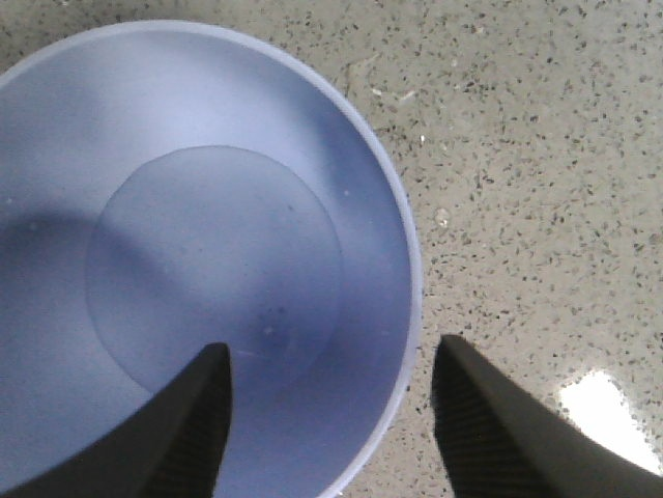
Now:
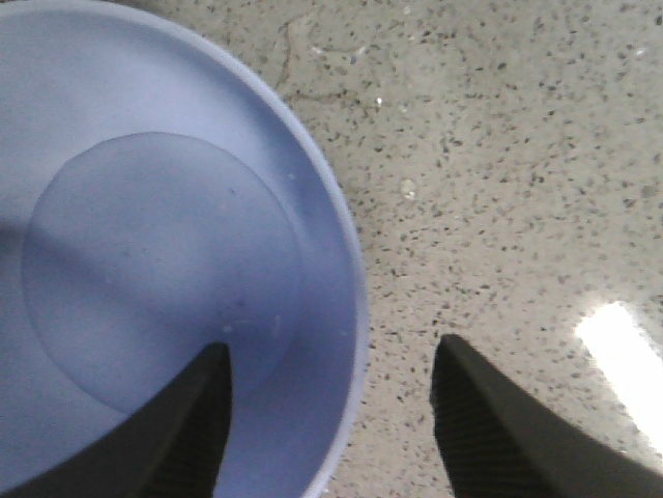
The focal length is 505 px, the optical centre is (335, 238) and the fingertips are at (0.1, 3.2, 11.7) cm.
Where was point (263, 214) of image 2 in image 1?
[314, 228]
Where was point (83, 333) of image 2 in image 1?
[134, 321]
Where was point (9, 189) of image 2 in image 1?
[87, 182]
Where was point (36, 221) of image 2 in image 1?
[107, 213]
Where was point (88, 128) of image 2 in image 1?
[168, 136]
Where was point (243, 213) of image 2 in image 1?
[296, 226]
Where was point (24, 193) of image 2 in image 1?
[100, 187]
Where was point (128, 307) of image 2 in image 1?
[179, 301]
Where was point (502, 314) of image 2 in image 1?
[519, 339]
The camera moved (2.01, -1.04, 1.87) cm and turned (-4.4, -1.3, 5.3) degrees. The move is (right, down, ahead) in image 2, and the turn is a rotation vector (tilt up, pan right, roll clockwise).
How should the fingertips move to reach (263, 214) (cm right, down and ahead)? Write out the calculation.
Match in image 1: (314, 228)
Lens distortion: small
With the camera's turn undone = (314, 228) rotated by (4.4, 1.3, -5.3) degrees = (323, 191)
Parallax in x = 323 − 263 = 60 px
Pixels from centre = 323 − 335 = -12 px
Depth = (focal length × move right − pixels from centre × move ahead) / parallax = (505 × 2.01 − (-12) × 1.87) / 60 = (1015.05 − (-22.44)) / 60 = 1037.49 / 60 = 17.3 cm
Right of the camera = (x − centre x) × depth / focal length = (263 − 335) × 17.3 / 505 = -2.5 cm
Down from the camera = (y − centre y) × depth / focal length = (214 − 238) × 17.3 / 505 = -0.8 cm
From the fingertips = (right, down, depth) − fingertips = (-2.5, -0.8, 17.3) − (0.1, 3.2, 11.7) = (-2.6, -4.0, 5.6) cm
If I closed now, would that point be between the fingertips? no
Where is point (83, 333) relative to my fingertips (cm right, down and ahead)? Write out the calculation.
Match in image 1: (134, 321)
Lens distortion: small
With the camera's turn undone = (134, 321) rotated by (4.4, 1.3, -5.3) degrees = (156, 298)
Parallax in x = 156 − 83 = 73 px
Pixels from centre = 156 − 335 = -179 px
Depth = (focal length × move right − pixels from centre × move ahead) / parallax = (505 × 2.01 − (-179) × 1.87) / 73 = (1015.05 − (-334.73)) / 73 = 1349.78 / 73 = 18.5 cm
Right of the camera = (x − centre x) × depth / focal length = (83 − 335) × 18.5 / 505 = -9.2 cm
Down from the camera = (y − centre y) × depth / focal length = (333 − 238) × 18.5 / 505 = 3.5 cm
From the fingertips = (right, down, depth) − fingertips = (-9.2, 3.5, 18.5) − (0.1, 3.2, 11.7) = (-9.3, 0.3, 6.8) cm
If I closed now, would that point be between the fingertips? no
